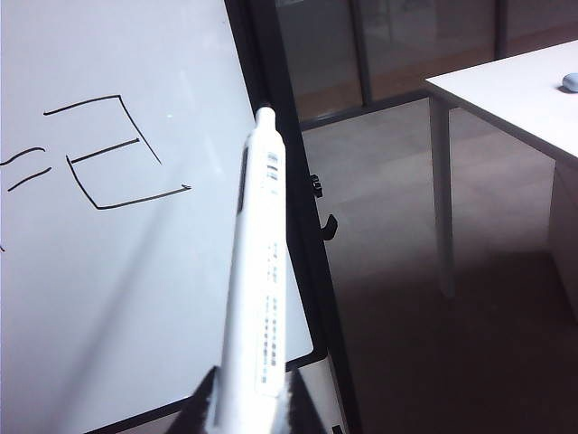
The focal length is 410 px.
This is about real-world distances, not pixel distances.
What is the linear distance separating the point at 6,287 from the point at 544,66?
48.30 inches

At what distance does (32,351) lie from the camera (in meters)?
0.417

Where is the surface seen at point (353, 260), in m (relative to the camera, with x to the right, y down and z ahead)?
(0.264, 0.200, 1.824)

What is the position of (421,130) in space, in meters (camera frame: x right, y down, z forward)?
(0.897, -0.600, 2.905)

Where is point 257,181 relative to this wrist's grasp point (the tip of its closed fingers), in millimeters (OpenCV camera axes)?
(-2, -47, 26)

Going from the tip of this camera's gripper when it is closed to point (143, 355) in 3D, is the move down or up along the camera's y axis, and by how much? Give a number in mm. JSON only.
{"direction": "down", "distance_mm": 117}

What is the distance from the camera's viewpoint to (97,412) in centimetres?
47.5

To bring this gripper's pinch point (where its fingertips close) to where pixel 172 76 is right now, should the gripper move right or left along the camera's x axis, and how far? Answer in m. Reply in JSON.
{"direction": "left", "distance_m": 0.090}

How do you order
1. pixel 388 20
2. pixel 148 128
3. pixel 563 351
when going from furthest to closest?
pixel 388 20 > pixel 563 351 > pixel 148 128

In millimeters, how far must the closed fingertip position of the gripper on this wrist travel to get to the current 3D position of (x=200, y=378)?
439

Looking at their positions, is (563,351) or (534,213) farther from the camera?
(534,213)

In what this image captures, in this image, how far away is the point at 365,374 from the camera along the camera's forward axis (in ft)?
4.387

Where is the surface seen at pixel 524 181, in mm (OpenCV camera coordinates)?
(1154, -173, 2070)

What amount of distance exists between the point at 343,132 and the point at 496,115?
235.2 cm

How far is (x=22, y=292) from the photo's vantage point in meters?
0.386

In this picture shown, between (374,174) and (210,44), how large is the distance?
2216mm

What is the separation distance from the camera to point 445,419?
115.1 centimetres

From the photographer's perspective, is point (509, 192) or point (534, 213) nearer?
point (534, 213)

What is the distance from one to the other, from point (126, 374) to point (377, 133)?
278.2cm

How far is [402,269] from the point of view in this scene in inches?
67.42

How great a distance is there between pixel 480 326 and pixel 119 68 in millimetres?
1400

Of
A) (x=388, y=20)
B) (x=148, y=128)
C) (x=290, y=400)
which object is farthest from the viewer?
(x=388, y=20)

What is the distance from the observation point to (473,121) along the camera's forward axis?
112.66 inches

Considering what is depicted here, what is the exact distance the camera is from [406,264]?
1734mm

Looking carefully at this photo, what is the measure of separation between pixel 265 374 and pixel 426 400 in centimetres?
129.6

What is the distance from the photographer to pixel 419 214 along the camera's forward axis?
2025 mm

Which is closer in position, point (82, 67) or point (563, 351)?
point (82, 67)
